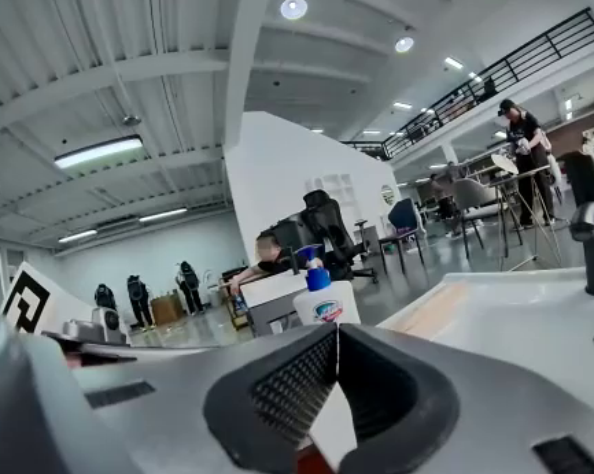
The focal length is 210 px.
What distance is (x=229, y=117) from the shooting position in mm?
2196

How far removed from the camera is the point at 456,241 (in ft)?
7.902

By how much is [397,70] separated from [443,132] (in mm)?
3041

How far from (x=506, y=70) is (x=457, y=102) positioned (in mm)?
1633

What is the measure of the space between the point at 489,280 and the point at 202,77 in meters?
2.668

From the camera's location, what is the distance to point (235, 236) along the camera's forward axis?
17.833 feet

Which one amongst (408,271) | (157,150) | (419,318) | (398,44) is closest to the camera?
(419,318)

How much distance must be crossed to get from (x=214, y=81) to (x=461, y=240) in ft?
12.045

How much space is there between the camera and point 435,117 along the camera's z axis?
190.17 inches

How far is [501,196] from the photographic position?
1.171 meters

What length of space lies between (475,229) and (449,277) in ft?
6.547

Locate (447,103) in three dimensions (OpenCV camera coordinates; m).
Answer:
(4.297, -3.989, 4.377)

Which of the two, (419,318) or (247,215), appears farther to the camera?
(247,215)

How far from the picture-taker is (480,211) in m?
1.394

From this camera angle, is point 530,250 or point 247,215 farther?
point 247,215

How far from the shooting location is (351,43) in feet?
14.682

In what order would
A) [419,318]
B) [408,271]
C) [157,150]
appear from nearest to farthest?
[419,318], [408,271], [157,150]

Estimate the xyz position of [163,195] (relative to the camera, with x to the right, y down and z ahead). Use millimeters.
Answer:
(-3004, -882, 4384)

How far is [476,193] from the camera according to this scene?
4.133ft

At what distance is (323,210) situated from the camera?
2.087m

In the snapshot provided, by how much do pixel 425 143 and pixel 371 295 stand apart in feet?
18.384

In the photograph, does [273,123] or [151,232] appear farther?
[151,232]

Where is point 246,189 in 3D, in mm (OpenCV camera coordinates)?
(-733, -661, 2942)
